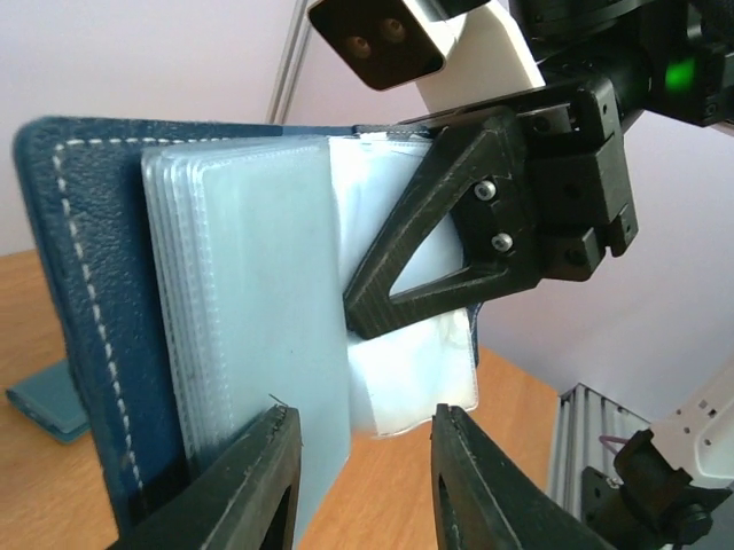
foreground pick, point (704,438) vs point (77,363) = Point (77,363)
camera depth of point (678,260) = 67 centimeters
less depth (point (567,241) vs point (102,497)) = Point (567,241)
